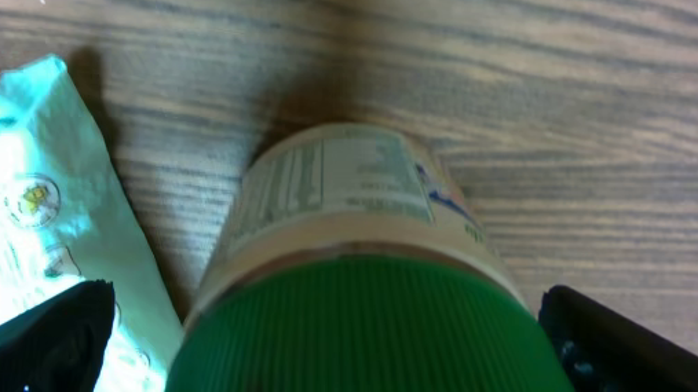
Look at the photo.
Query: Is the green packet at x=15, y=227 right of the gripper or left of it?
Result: Should be left.
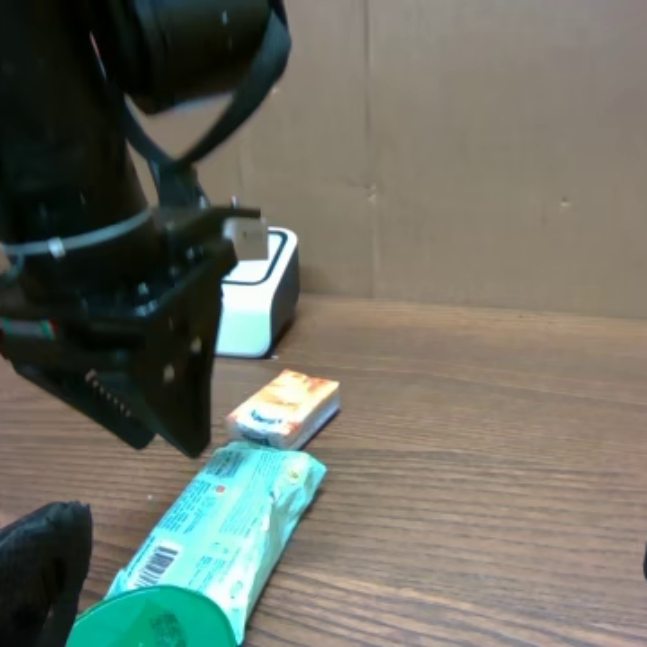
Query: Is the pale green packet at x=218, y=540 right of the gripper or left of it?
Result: Should be left.
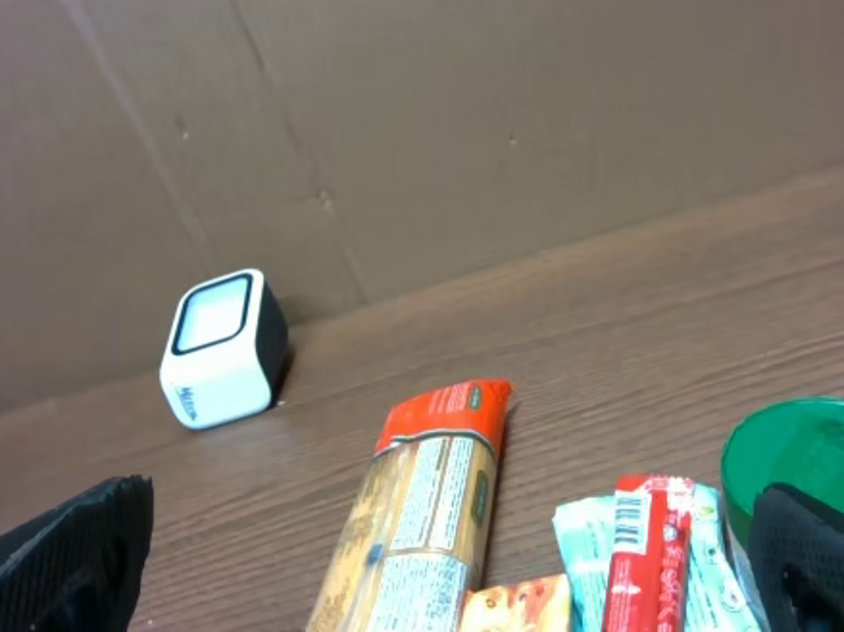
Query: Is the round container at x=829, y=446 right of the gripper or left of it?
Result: Should be right.
